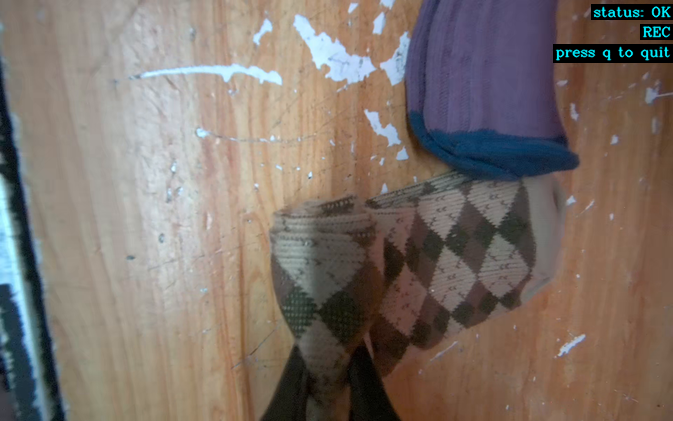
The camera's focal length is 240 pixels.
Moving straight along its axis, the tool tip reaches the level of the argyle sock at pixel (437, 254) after 3.3 centimetres.
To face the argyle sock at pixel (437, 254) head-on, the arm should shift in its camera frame up.
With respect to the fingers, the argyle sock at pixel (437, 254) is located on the right.
